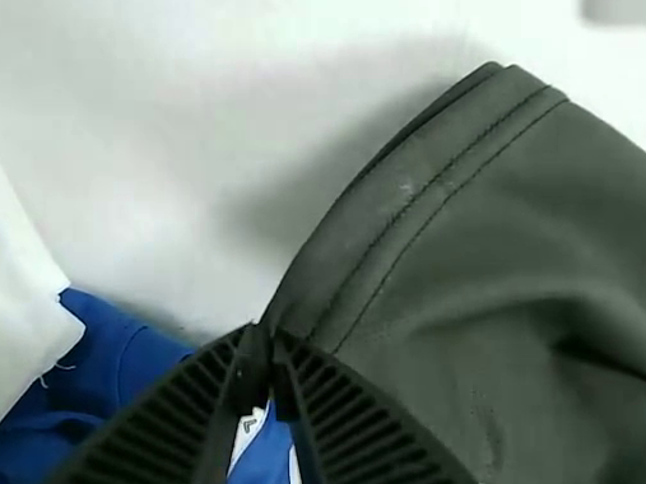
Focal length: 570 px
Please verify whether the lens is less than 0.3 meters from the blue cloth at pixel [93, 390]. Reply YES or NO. YES
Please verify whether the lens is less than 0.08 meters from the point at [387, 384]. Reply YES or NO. NO
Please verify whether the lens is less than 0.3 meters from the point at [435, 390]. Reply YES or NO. YES
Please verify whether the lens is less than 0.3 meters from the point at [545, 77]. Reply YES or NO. YES
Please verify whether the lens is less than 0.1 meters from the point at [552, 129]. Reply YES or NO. NO
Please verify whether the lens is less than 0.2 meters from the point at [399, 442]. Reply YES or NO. YES
